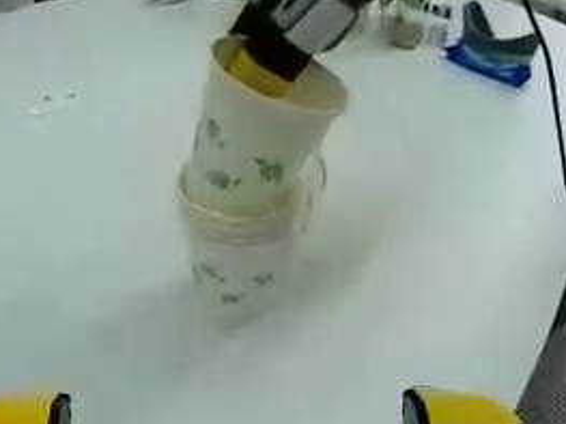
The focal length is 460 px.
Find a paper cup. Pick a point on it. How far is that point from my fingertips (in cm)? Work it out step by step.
Where the fingertips would meet: pixel (228, 359), depth ≈ 12.4 cm
Paper cup: pixel (255, 140), depth ≈ 22.0 cm
Ahead = object depth - fingertip depth = 22.0 - 12.4 = 9.6 cm
Right of the fingertips ≈ 1.1 cm
Down from the fingertips ≈ -7.1 cm
Straight-line distance = √(ahead² + right² + down²) = √(9.6² + 1.1² + (-7.1)²) = 12.0 cm
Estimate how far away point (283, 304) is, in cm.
32.1
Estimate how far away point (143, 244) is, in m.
0.364
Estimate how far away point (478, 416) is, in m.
0.084
